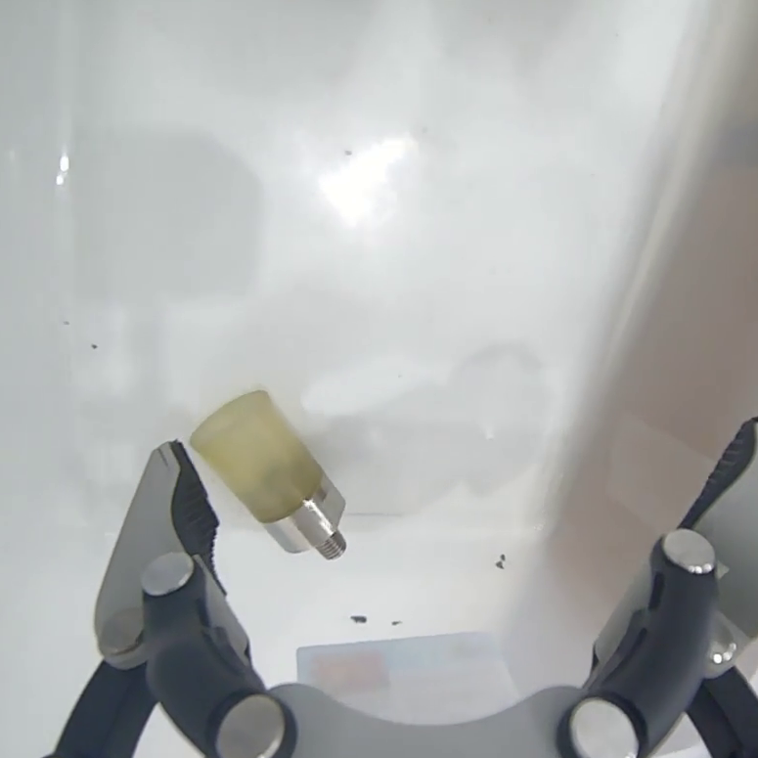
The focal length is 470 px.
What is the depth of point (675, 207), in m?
0.16
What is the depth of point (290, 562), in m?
0.18
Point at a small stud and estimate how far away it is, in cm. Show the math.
Location: (271, 486)
Edge pixels: (247, 509), (311, 454)
Apparent size = sqrt((311 - 247)**2 + (509 - 454)**2) = 84 px
True size ~ 2.5 cm
Distance from the camera = focal length * true size / apparent size = 470 * 2.5 / 84 = 14.0 cm
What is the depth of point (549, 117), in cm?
13.8
